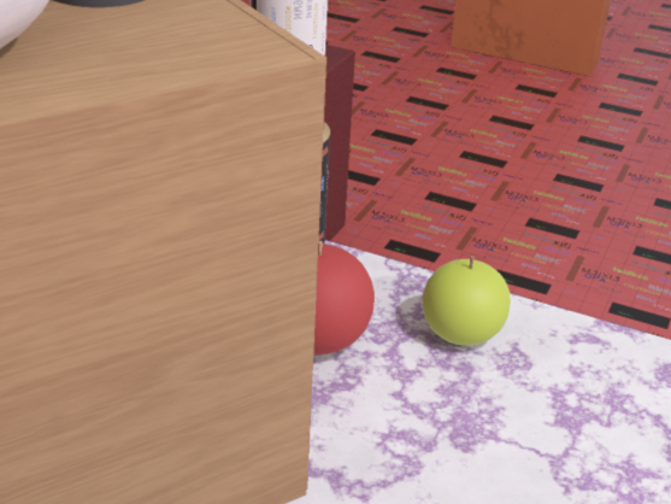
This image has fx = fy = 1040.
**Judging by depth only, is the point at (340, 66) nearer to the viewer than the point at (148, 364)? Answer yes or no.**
no

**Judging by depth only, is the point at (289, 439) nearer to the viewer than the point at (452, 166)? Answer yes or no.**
yes

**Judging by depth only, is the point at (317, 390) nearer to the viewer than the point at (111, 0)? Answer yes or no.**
no

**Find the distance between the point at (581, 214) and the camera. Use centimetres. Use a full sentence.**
The distance from the camera to the point at (581, 214) is 259 centimetres.

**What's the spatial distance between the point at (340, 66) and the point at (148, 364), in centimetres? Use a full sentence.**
Measured in 3D, the distance from the point at (340, 66) to the point at (148, 364) is 175 centimetres.

